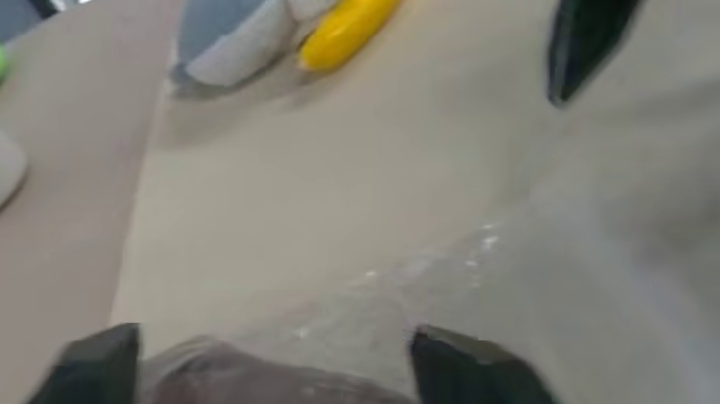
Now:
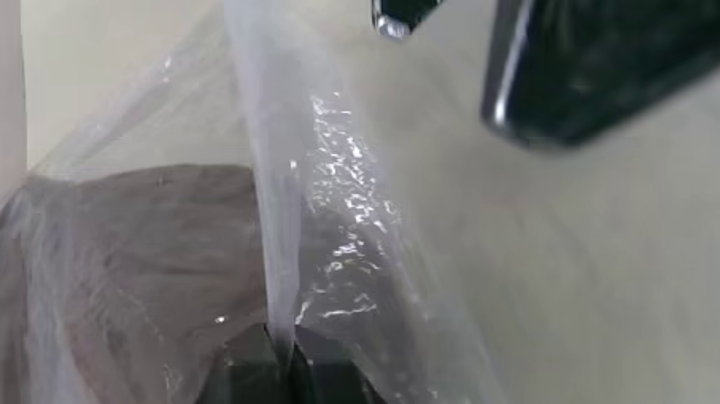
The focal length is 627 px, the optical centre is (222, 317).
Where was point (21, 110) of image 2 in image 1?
[110, 299]
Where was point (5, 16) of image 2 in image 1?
[115, 228]
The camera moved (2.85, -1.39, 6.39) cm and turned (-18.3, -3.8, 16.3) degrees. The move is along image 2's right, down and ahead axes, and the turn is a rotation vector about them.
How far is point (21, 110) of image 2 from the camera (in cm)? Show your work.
Match in image 1: (110, 299)
Lens distortion: small
Corrected for the turn = (110, 299) rotated by (18.3, 3.8, -16.3) degrees = (117, 122)
Parallax in x = 117 - 21 = 96 px
Pixels from centre = 117 - 222 = -105 px
Depth = (focal length · move right - pixels from centre · move ahead) / parallax = (627 · 2.85 - (-105) · 6.39) / 96 = (1786.95 - (-670.95)) / 96 = 2457.9 / 96 = 25.6 cm
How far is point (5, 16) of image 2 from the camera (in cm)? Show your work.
Match in image 1: (115, 228)
Lens distortion: small
Corrected for the turn = (115, 228) rotated by (18.3, 3.8, -16.3) degrees = (97, 44)
Parallax in x = 97 - 5 = 92 px
Pixels from centre = 97 - 222 = -125 px
Depth = (focal length · move right - pixels from centre · move ahead) / parallax = (627 · 2.85 - (-125) · 6.39) / 92 = (1786.95 - (-798.75)) / 92 = 2585.7 / 92 = 28.1 cm
